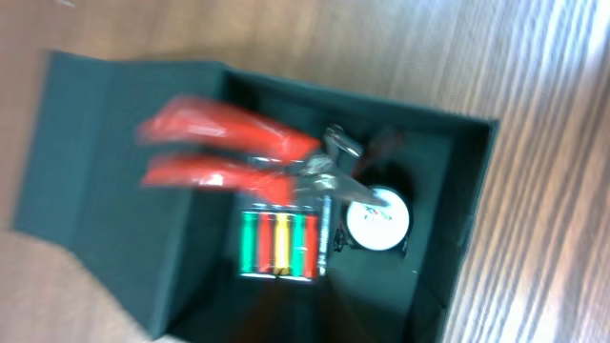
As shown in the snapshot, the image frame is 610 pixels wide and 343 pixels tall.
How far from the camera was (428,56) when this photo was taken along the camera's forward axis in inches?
10.37

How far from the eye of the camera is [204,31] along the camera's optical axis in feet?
0.980

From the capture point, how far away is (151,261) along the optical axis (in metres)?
0.227

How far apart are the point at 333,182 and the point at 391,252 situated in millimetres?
100

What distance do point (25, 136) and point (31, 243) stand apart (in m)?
0.117

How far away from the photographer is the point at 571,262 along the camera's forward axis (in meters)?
0.245

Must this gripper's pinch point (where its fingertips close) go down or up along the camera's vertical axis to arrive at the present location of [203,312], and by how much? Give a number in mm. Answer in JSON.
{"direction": "down", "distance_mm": 83}

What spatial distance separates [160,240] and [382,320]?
19.4 centimetres

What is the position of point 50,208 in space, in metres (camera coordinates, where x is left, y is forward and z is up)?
(0.273, 0.328, -0.038)

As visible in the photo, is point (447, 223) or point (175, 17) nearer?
point (447, 223)

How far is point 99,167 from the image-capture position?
0.984ft

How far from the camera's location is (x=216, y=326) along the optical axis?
24.2cm

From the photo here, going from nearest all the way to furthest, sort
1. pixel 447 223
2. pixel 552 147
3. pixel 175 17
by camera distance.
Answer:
pixel 447 223
pixel 552 147
pixel 175 17

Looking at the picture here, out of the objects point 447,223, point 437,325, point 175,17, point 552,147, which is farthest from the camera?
point 175,17

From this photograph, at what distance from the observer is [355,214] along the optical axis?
23.0cm

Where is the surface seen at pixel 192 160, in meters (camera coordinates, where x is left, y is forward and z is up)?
(0.073, 0.200, 0.008)

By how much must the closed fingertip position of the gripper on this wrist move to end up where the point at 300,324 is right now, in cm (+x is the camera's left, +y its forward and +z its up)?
(0.3, 17.5, -10.0)

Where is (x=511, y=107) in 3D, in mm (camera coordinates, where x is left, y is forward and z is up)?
(-169, 252, 54)

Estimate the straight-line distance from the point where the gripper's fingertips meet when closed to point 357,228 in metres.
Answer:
0.142

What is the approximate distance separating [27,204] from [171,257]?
0.241 m

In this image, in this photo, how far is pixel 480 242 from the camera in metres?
0.256

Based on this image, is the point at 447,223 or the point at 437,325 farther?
the point at 447,223

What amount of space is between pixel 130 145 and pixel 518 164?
1.071ft

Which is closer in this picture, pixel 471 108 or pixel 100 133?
pixel 471 108

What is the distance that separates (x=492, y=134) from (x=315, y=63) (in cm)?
16.1

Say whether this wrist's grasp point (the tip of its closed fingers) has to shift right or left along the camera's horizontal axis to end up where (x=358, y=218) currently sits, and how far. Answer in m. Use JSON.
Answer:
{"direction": "right", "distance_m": 0.040}

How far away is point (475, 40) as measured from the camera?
25.7 centimetres
